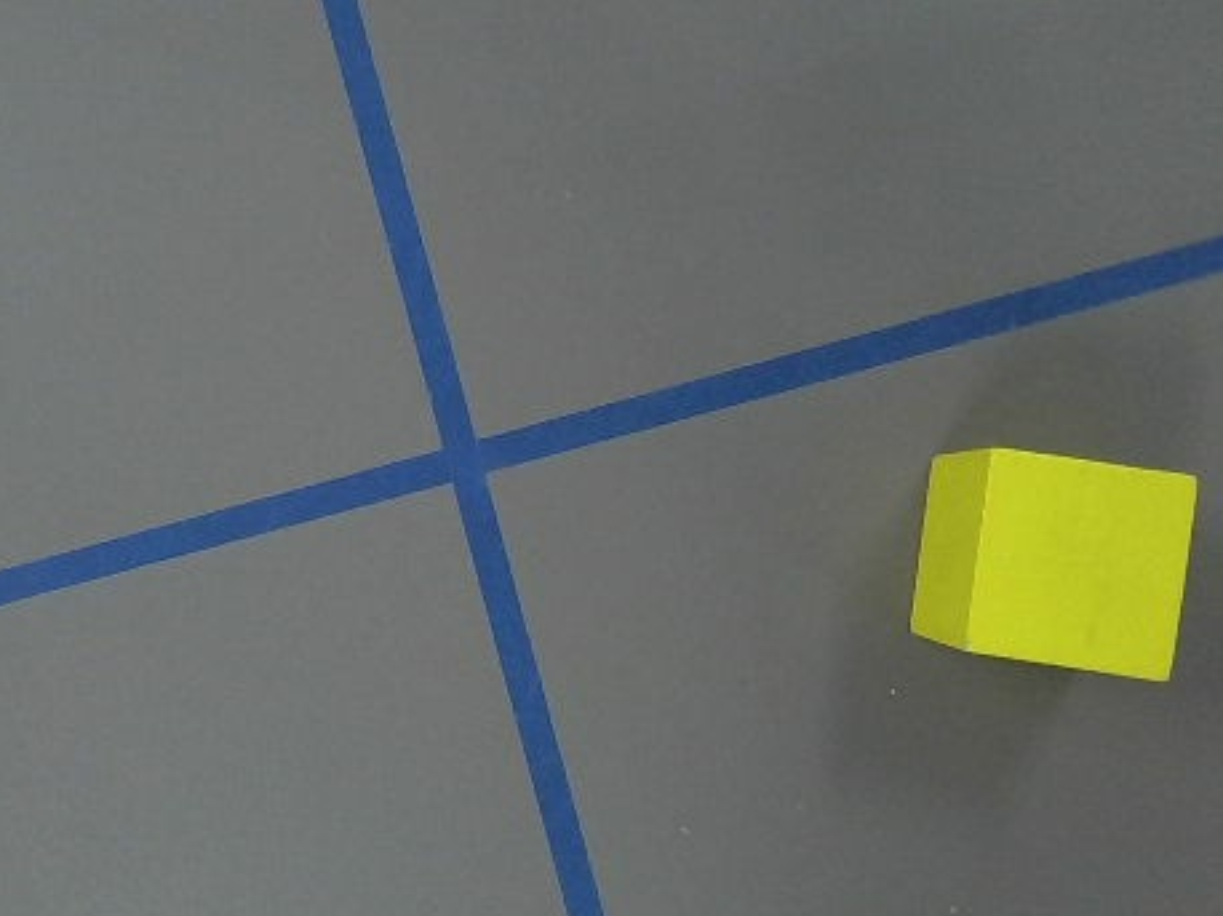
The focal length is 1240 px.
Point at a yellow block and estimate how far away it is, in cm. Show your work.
Pixel: (1053, 564)
Endpoints: (918, 541), (1185, 579)
Span in the image = sqrt((1185 - 918)^2 + (579 - 541)^2) = 270 px
True span: about 6.7 cm
Distance from the camera = focal length * true span / span in the image = 1240 * 6.7 / 270 = 30.8 cm
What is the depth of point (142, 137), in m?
0.37
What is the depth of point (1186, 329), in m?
0.35
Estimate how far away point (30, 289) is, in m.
0.37
